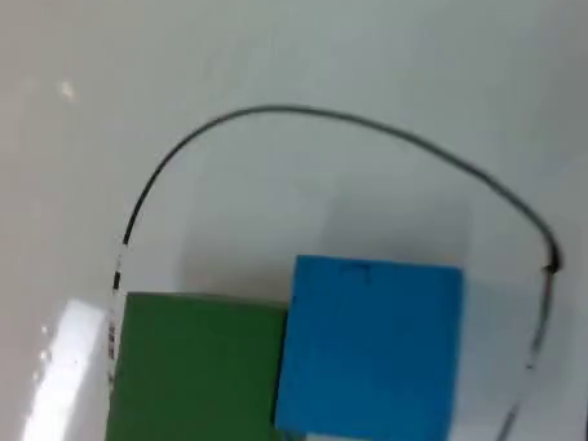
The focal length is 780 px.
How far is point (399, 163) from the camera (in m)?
0.28
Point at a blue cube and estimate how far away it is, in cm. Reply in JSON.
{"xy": [371, 348], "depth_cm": 22.1}
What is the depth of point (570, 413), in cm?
25.9
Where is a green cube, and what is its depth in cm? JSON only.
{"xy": [194, 374], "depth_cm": 23.0}
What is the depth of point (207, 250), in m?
0.29
